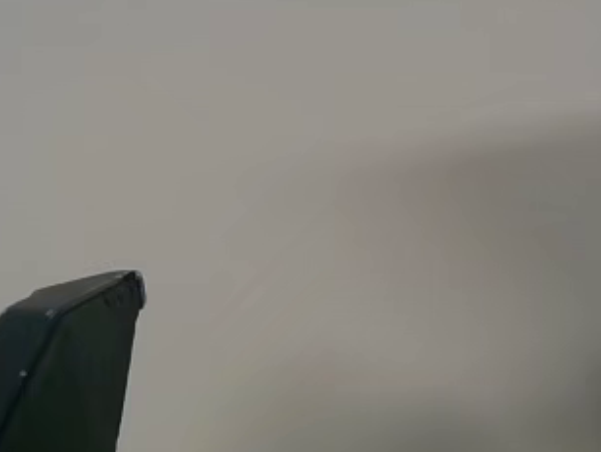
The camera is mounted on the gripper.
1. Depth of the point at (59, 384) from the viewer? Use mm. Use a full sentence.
The depth at the point at (59, 384) is 74 mm.
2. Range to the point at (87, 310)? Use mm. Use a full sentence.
The camera is separated from the point at (87, 310) by 82 mm.
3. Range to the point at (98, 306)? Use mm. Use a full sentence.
The distance from the camera to the point at (98, 306) comes out to 86 mm.
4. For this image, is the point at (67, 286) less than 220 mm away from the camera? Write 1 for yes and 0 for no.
1
